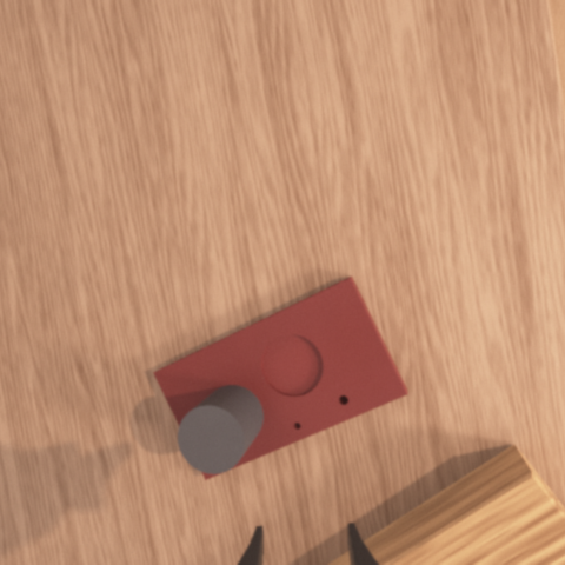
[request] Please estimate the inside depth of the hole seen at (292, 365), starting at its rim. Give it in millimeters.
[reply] Approx. 4 mm.
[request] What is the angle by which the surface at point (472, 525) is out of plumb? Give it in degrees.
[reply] Approx. 90°.
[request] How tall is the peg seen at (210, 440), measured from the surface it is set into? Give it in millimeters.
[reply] Approx. 38 mm.
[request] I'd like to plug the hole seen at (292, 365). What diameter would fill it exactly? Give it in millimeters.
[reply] Approx. 37 mm.
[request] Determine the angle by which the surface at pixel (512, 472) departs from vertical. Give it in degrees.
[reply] Approx. 0°.
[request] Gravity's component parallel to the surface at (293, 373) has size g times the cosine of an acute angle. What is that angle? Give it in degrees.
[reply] Approx. 90°.
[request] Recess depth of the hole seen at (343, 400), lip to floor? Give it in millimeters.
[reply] Approx. 7 mm.
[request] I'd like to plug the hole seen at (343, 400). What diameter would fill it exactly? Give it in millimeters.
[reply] Approx. 6 mm.
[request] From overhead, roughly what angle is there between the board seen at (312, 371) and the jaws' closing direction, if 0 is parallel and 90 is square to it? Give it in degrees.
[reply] Approx. 25°.
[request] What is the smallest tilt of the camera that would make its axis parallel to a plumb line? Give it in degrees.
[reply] Approx. 13°.
